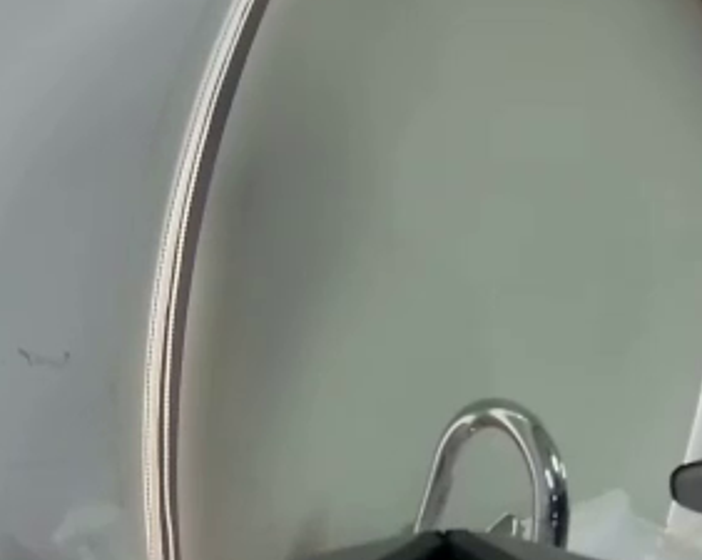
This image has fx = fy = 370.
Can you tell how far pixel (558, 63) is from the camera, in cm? 64.1 centimeters
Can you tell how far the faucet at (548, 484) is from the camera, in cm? 17.3 centimeters
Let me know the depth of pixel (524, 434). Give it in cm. 20.3 centimeters
